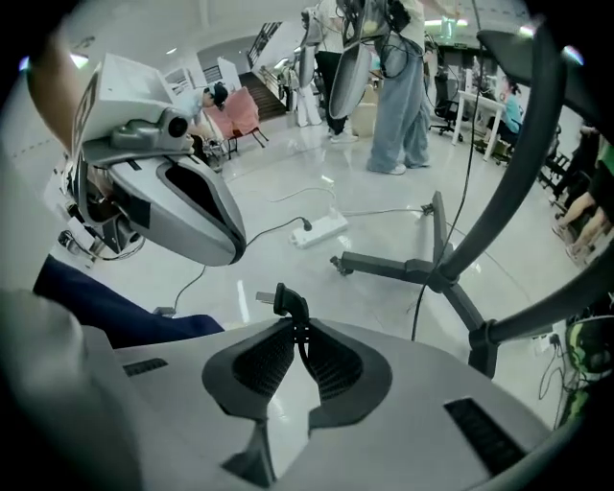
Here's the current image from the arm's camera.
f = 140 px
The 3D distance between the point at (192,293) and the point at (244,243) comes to 657 mm.
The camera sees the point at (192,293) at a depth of 530 mm.
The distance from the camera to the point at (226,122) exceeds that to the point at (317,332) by 1344 mm.
